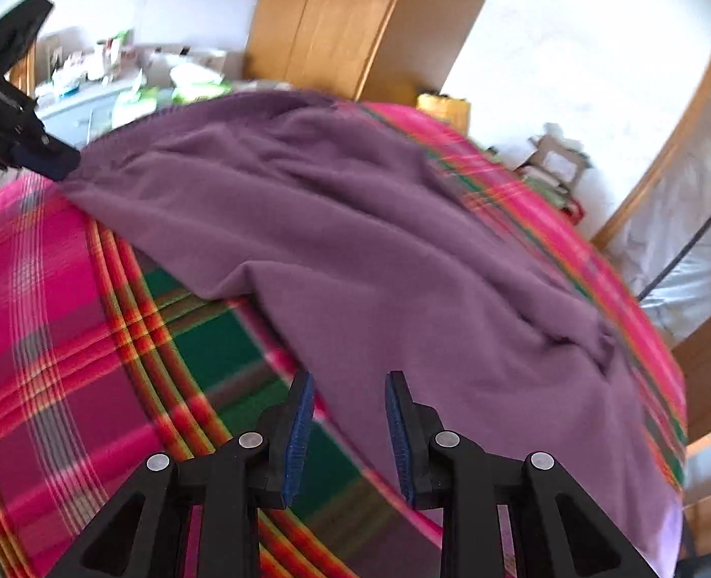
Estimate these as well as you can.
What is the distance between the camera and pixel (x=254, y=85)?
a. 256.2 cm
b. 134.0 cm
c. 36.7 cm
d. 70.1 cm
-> d
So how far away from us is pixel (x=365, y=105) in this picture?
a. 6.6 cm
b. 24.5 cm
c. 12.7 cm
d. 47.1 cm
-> d
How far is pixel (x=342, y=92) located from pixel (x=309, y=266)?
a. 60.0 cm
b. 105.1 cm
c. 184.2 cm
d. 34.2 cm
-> b
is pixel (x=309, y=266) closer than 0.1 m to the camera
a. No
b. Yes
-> a
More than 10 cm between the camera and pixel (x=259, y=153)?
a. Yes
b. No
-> a
